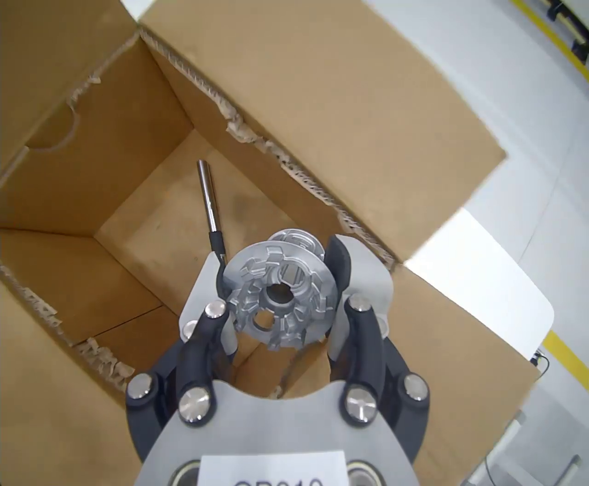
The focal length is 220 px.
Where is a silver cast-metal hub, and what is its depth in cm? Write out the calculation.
Position in the image: (281, 277)
Edges: (263, 241), (300, 347)
Apparent span = √((300 − 263)² + (347 − 241)²) = 112 px
Actual span ≈ 5.9 cm
Distance from the camera = focal length × actual span ÷ apparent span = 220 × 5.9 ÷ 112 = 11.6 cm
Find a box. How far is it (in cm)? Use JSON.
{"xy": [322, 125], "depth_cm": 18.6}
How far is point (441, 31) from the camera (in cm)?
110.6
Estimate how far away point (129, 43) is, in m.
0.181
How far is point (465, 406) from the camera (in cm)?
16.2
